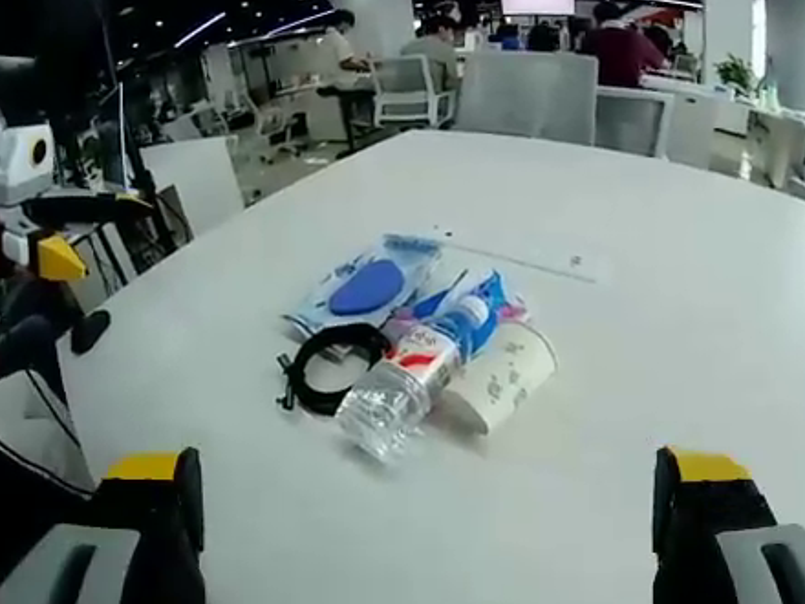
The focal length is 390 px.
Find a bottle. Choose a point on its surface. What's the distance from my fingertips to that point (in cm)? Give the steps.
Where the fingertips would meet: at (447, 441), depth: about 12.8 cm
Bottle: at (388, 401), depth: about 30.4 cm
Forward = object depth - fingertip depth = 30.4 - 12.8 = 17.6 cm
Right of the fingertips: about -3.3 cm
Down from the fingertips: about 4.1 cm
Distance = sqrt(forward^2 + right^2 + down^2) = sqrt(17.6^2 + (-3.3)^2 + 4.1^2) = 18.4 cm
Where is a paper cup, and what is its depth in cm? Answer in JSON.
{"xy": [485, 394], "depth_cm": 28.6}
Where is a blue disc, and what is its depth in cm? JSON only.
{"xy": [375, 284], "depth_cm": 50.2}
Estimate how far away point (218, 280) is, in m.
0.60
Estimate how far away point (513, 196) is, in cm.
71.4
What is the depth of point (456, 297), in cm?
40.8
